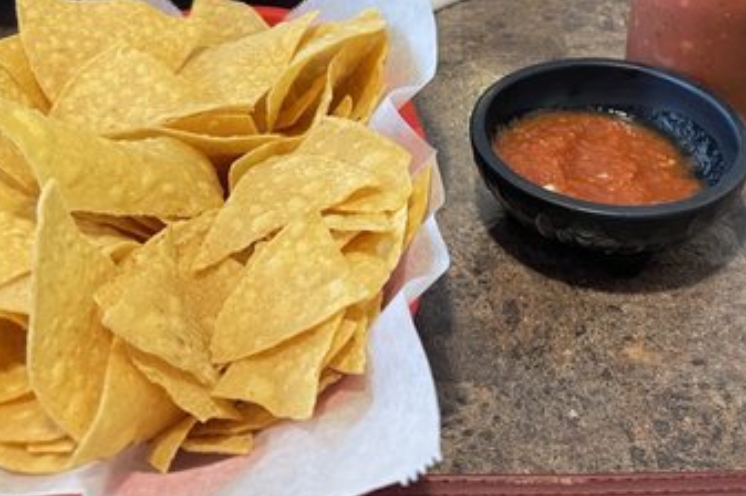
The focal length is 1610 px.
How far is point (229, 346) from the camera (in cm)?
56.0
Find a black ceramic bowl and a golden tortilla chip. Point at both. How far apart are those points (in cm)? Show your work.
Black ceramic bowl: at (636, 102), depth ≈ 70.1 cm
Golden tortilla chip: at (67, 317), depth ≈ 54.1 cm
Gap across the image ≈ 22.1 cm
Depth gap = 70.1 - 54.1 = 16.0 cm
Distance = √(gap across the image² + depth gap²) = √(22.1² + 16.0²) = 27.3 cm
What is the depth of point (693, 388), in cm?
59.9
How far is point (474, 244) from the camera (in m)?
0.666
